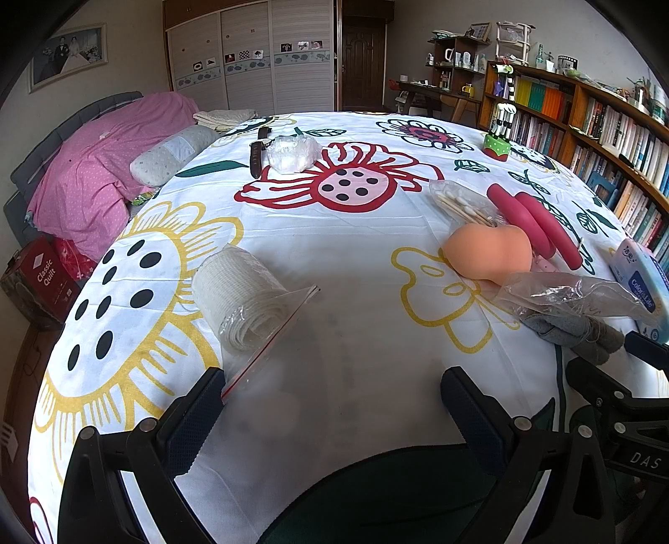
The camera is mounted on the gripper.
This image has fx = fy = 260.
Which one is more in the foreground, the white gauze roll at x=241, y=295 or the peach-orange ball at x=487, y=253? Answer: The white gauze roll.
Tell me if the point at x=309, y=95 is nearer to the camera than 1 m. Answer: No.
For this image, determine the depth of the point at x=208, y=92. Answer: Around 2.364 m.
Tell me if the point at x=372, y=329 is nearer to the camera than 0.28 m. Answer: Yes.
what depth is the point at x=308, y=489 at Answer: Around 0.081 m.
Tell me the distance between the camera and the point at x=191, y=155. Answer: Around 1.122 m.
Along the viewing direction, how far away is the point at x=262, y=294? Answer: Around 0.098 m.
